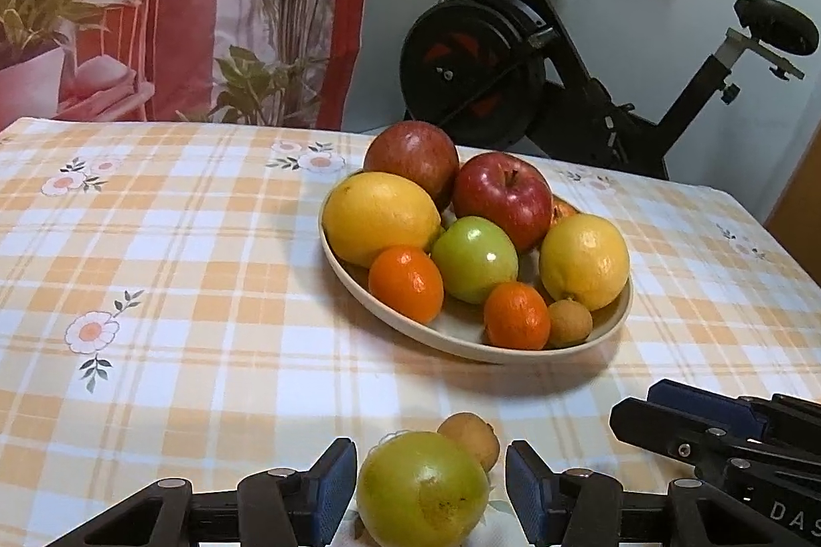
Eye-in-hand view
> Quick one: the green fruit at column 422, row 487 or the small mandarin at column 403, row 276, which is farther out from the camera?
the small mandarin
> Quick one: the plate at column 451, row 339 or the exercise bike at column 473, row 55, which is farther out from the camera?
the exercise bike
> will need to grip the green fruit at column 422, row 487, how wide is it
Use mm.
42 millimeters
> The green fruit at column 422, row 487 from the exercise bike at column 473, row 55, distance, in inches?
52.2 inches
